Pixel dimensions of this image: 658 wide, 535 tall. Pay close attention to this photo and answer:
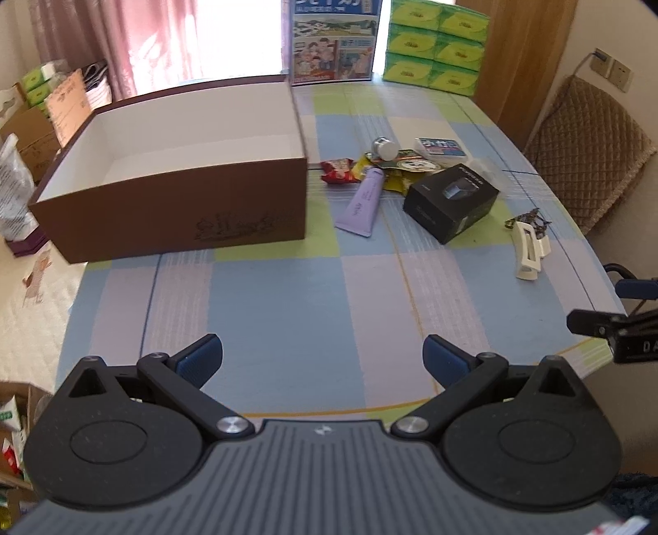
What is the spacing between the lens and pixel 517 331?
0.973 ft

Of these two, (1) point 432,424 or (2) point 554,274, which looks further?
(2) point 554,274

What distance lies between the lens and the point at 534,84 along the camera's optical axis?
0.767 meters

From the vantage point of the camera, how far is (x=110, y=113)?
379 millimetres

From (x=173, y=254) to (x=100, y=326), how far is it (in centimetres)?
12.7

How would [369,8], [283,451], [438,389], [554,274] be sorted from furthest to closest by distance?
[369,8] → [554,274] → [438,389] → [283,451]

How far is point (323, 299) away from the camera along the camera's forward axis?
0.316m

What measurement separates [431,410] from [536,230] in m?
0.434

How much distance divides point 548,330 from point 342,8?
71.8cm

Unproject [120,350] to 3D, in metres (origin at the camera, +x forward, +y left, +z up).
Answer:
(0.260, 0.212, -0.094)

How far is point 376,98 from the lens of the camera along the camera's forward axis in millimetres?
624

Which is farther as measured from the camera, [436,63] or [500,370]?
[436,63]

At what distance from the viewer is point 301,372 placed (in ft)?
0.873

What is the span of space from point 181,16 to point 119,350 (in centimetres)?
159.0

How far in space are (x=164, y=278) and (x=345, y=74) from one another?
2.084 ft

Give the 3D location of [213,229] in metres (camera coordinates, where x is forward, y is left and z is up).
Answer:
(0.326, 0.121, 0.036)

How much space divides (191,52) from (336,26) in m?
1.126

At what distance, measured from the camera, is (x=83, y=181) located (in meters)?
0.356

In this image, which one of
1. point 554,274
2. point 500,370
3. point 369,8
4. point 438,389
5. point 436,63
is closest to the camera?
point 500,370

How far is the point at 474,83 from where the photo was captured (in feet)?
2.139

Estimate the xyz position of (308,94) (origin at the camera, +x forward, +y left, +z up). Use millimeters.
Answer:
(619, 31, 376)

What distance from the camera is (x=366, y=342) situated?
0.288 m
